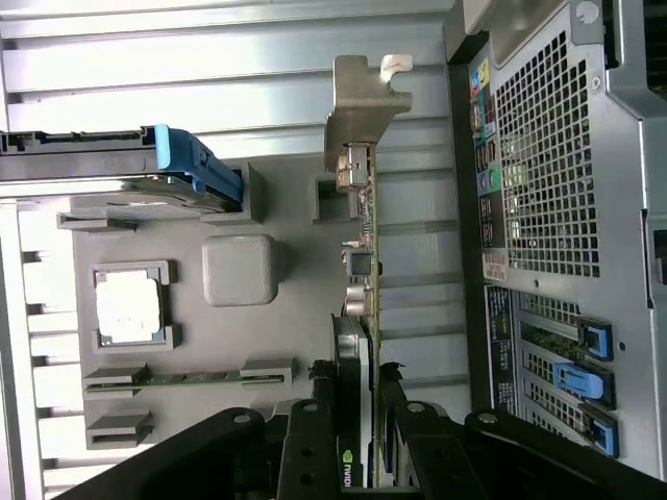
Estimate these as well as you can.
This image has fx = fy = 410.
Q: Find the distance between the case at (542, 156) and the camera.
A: 21.2 centimetres
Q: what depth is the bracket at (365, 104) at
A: 12.1 centimetres
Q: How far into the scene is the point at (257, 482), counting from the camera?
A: 9.9 centimetres
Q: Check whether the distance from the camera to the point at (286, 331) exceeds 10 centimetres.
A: yes
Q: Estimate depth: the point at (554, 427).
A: 24.8 centimetres
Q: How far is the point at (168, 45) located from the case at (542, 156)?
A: 27.4 centimetres
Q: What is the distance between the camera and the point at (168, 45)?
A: 30.7 centimetres
